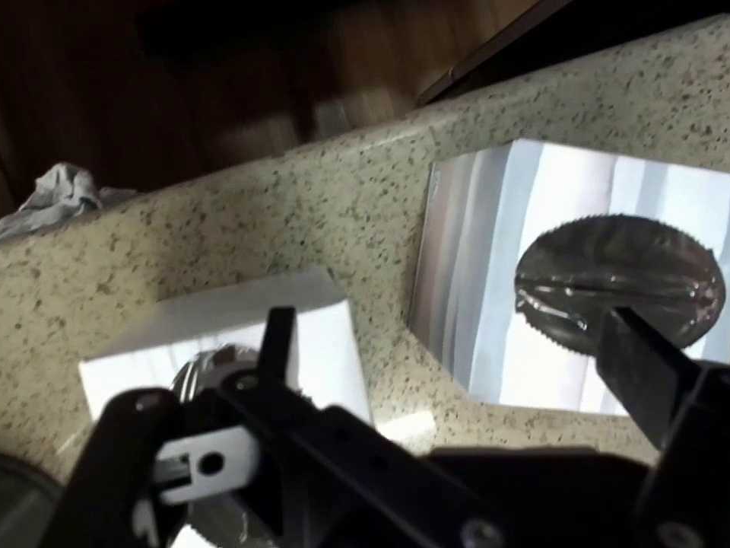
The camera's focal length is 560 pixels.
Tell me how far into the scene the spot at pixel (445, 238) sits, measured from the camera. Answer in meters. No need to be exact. 0.31
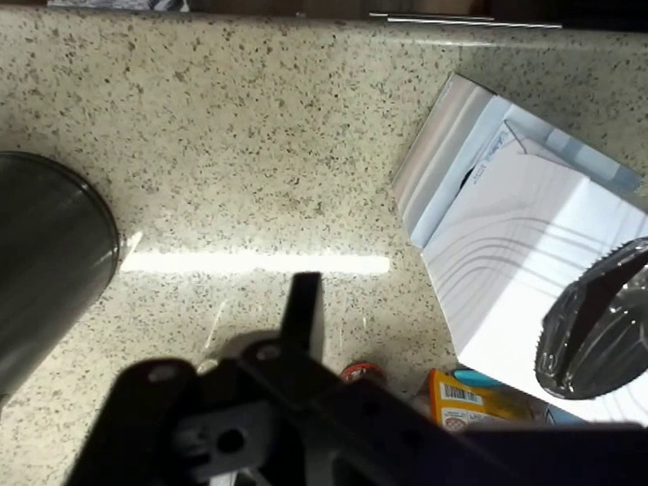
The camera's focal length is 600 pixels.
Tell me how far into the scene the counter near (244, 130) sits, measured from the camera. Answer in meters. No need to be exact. 0.51
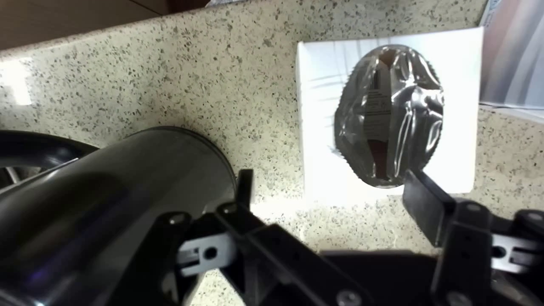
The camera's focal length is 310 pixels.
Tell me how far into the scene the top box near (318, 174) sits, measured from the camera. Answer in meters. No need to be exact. 0.21
